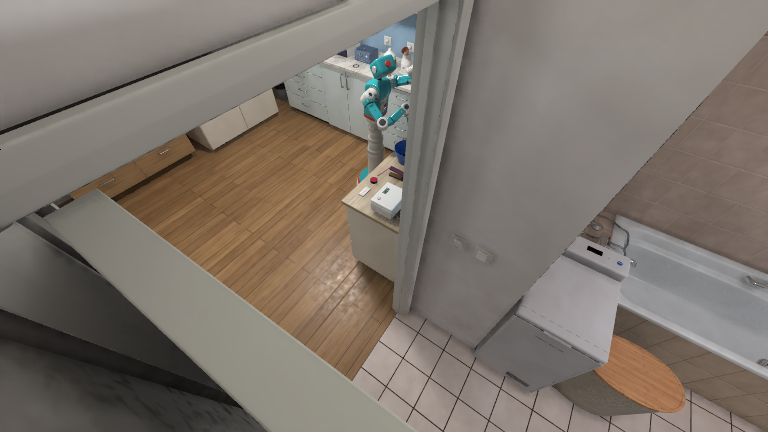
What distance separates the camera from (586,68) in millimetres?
663

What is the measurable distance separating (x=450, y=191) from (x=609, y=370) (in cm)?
133.3

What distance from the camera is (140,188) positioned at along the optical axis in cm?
299.4

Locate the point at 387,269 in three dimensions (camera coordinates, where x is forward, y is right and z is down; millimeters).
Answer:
(2197, 27, 409)

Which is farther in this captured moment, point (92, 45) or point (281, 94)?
point (281, 94)

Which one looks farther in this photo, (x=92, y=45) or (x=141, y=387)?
(x=141, y=387)

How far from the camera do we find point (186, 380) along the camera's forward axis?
0.464 meters

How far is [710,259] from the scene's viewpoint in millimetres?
1974

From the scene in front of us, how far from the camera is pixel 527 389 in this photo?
72.59 inches

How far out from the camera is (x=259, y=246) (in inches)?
100.71

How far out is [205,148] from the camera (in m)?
3.420

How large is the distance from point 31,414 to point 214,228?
2.815 m

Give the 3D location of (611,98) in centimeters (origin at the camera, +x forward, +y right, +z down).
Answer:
(67.2, 53.2, -27.5)

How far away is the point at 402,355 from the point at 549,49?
192.1 centimetres

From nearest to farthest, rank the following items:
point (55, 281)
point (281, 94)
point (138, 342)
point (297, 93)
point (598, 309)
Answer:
1. point (55, 281)
2. point (138, 342)
3. point (598, 309)
4. point (297, 93)
5. point (281, 94)

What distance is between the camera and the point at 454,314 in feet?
6.102

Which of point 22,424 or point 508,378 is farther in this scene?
point 508,378

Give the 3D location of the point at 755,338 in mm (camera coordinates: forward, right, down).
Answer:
(1998, 2585, 852)

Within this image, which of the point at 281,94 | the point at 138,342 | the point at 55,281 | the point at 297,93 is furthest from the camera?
the point at 281,94

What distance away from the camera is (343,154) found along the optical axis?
3.375 meters

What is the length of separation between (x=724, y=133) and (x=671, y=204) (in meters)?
0.533

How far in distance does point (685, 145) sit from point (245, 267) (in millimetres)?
3165

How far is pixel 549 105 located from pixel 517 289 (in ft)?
2.850
